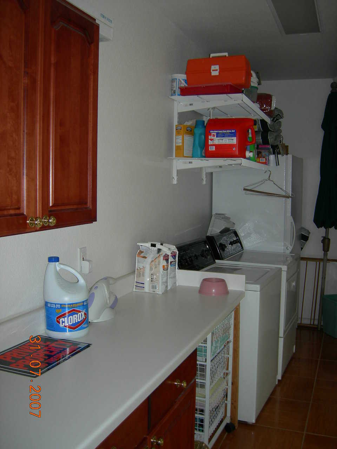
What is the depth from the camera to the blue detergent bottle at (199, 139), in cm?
292.8
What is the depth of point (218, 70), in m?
2.598
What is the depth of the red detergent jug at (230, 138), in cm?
274.6
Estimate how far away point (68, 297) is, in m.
1.599
